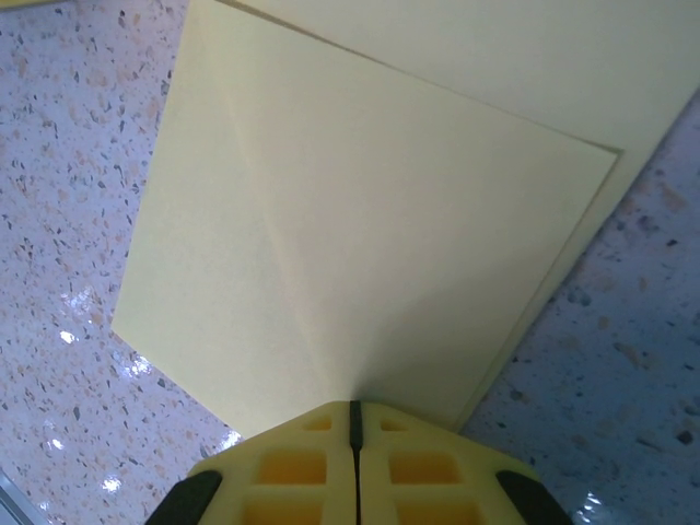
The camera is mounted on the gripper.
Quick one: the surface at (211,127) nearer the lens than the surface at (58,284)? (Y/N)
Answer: Y
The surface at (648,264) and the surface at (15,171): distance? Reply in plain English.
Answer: I'd say 0.170 metres.
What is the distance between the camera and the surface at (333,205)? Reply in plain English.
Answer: Roughly 0.087 metres.
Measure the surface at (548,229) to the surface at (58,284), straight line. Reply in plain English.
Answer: Roughly 0.143 metres.
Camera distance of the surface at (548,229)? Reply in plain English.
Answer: Roughly 0.071 metres.
